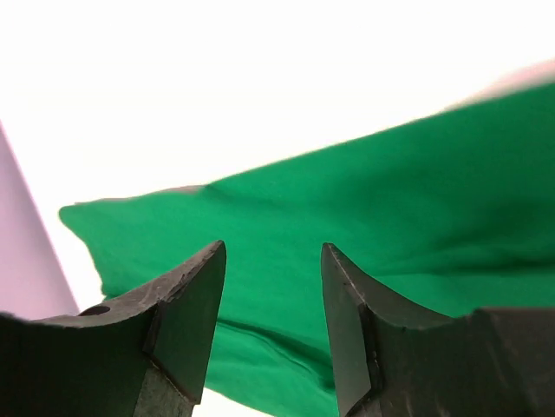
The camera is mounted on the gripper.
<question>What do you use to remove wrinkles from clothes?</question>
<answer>An iron</answer>
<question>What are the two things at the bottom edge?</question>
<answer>Dark gripper fingers</answer>
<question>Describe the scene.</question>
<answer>A piece of green fabric lies across a bright white surface. Two dark gripper fingers reach in from the bottom, and a pale purple area shows at the left edge.</answer>
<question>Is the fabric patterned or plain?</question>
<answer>The fabric is plain, with a few soft creases and no visible print.</answer>
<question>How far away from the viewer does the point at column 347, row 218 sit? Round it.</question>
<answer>About 18 centimeters</answer>
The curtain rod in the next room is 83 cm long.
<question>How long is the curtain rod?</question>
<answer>83 cm</answer>
